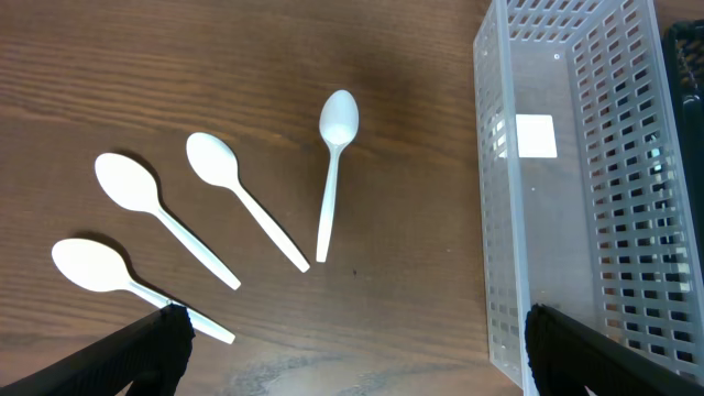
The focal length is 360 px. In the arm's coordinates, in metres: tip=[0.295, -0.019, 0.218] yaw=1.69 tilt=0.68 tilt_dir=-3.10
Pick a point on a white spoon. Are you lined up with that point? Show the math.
White spoon: pixel (211, 155)
Spot straight below the gripper: (336, 292)
Gap right in the picture ≈ -0.117 m
Gap up in the picture ≈ 0.123 m
Picture right, in the arm's axes = (cos(yaw), sin(yaw)) = (cos(1.69), sin(1.69)) = (-0.119, 0.993)
Picture up, in the arm's axes = (-sin(yaw), cos(yaw)) = (-0.993, -0.119)
Move = gap right × picture right + gap up × picture up = -0.117 × (-0.119, 0.993) + 0.123 × (-0.993, -0.119) = (-0.108, -0.131) m
Goal = tip + move = (0.295, -0.019) + (-0.108, -0.131) = (0.187, -0.150) m
Length of the move = √((-0.108)² + (-0.131)²) = 0.170 m
Lined up (within 0.02 m)? 0.170 ≥ 0.02, so no
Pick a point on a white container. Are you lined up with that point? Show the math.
White container: pixel (590, 248)
Spot straight below the gripper: (336, 292)
Gap right in the picture ≈ 0.240 m
Gap up in the picture ≈ 0.042 m
Picture right, in the arm's axes = (cos(yaw), sin(yaw)) = (cos(1.69), sin(1.69)) = (-0.119, 0.993)
Picture up, in the arm's axes = (-sin(yaw), cos(yaw)) = (-0.993, -0.119)
Move = gap right × picture right + gap up × picture up = 0.240 × (-0.119, 0.993) + 0.042 × (-0.993, -0.119) = (-0.070, 0.233) m
Goal = tip + move = (0.295, -0.019) + (-0.070, 0.233) = (0.225, 0.214) m
Length of the move = √((-0.070)² + 0.233²) = 0.243 m
Lined up (within 0.02 m)? 0.243 ≥ 0.02, so no
